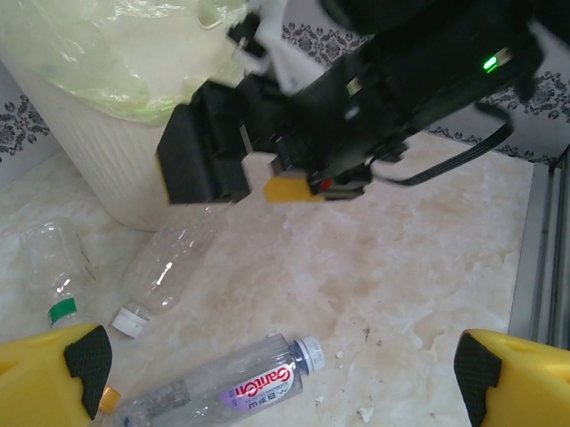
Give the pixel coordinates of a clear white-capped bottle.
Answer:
[165,265]

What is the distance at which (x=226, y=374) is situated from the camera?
1.132 feet

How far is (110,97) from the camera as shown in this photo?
29.3cm

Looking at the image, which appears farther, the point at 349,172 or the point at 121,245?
the point at 121,245

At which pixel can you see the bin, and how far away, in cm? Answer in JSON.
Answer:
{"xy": [107, 170], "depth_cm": 37.8}

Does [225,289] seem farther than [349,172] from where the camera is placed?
Yes

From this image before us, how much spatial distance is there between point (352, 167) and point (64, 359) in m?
0.173

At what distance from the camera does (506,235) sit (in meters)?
0.450

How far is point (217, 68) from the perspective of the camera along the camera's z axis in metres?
0.337

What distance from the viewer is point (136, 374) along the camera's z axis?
34.7cm

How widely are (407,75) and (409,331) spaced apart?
0.291 m

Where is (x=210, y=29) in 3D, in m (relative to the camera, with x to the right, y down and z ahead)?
(-0.060, -0.165, 0.307)

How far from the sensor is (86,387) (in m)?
0.084

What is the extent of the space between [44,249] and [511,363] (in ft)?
1.480

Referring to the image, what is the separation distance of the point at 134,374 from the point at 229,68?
12.48 inches

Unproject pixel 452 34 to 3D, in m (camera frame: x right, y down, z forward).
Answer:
(0.073, -0.077, 0.146)

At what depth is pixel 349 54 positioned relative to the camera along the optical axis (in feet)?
0.592

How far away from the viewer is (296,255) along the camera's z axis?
438 mm

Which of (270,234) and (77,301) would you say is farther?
(270,234)
